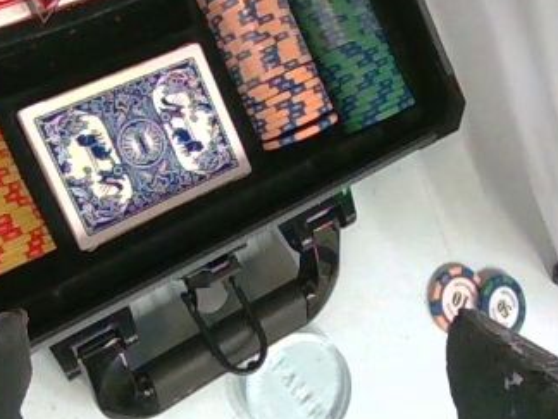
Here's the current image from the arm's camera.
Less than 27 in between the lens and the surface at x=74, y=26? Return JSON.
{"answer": true}

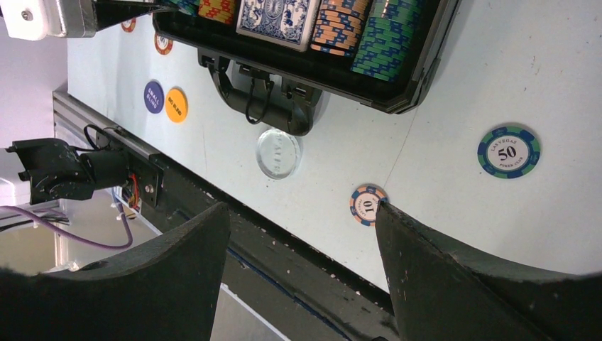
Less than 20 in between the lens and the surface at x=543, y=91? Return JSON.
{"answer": true}

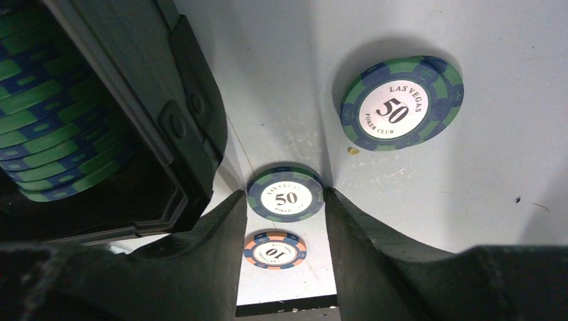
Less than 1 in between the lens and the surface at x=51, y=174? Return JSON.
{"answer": false}

